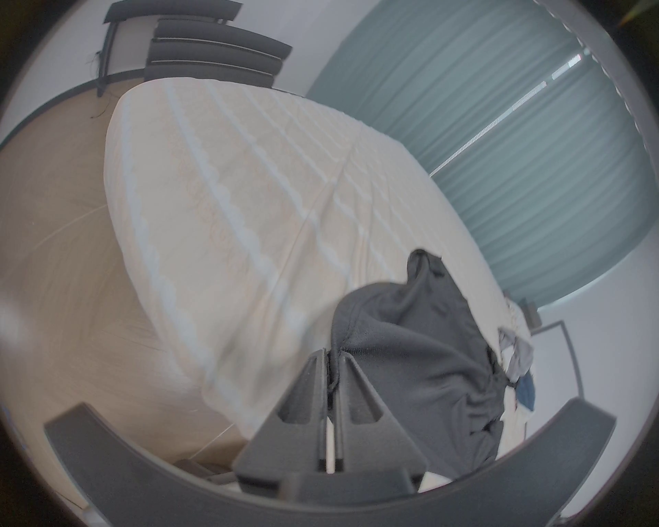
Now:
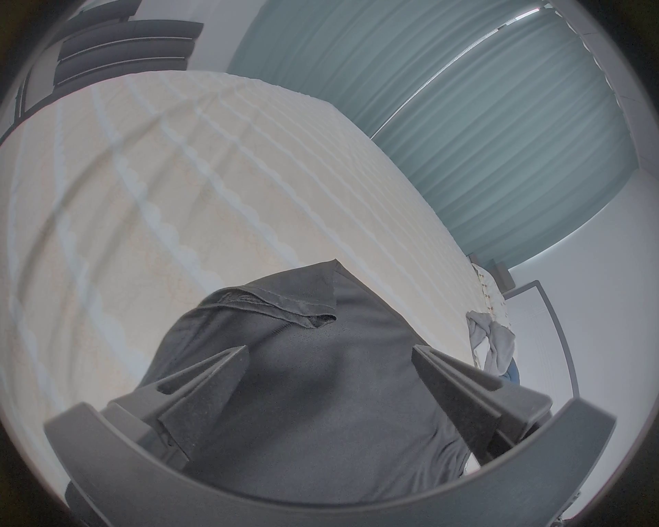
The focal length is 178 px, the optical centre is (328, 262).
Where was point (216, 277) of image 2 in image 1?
[408, 250]
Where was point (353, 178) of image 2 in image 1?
[434, 214]
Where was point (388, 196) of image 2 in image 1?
[451, 229]
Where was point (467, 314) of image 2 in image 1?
[499, 327]
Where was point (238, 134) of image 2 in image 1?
[384, 175]
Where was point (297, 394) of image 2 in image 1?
[438, 306]
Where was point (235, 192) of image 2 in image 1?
[400, 213]
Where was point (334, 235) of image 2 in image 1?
[435, 246]
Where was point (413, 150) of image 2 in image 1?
[465, 190]
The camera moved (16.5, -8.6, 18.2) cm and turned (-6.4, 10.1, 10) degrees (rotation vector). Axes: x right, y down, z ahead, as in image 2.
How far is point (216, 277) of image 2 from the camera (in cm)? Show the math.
Match in image 1: (408, 250)
Lens distortion: too large to triangulate
Depth by eye ≈ 12.5 cm
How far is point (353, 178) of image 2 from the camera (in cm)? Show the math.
Match in image 1: (434, 214)
Lens distortion: too large to triangulate
Depth by eye ≈ 38.3 cm
